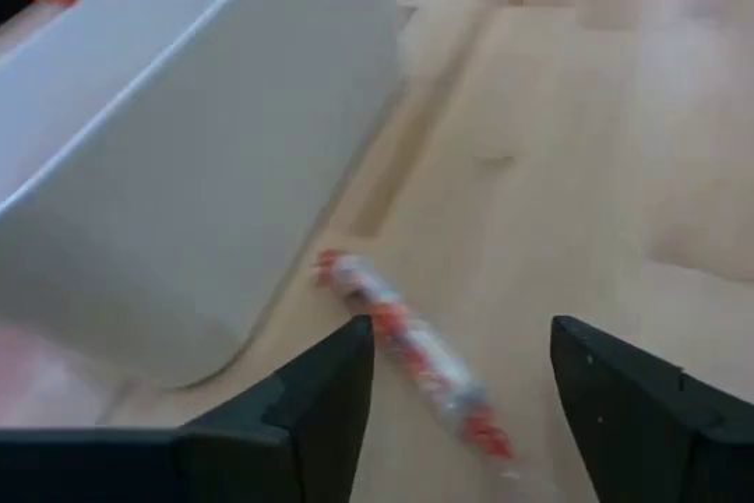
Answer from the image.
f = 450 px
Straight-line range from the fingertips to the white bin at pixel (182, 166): 78 mm.
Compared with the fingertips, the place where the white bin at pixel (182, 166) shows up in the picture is higher.
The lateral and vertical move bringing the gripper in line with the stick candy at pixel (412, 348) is 13 mm to the left and 13 mm down.
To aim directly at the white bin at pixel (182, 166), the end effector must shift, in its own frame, up.
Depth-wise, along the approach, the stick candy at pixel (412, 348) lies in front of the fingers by 14 mm.
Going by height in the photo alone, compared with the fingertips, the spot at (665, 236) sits higher.
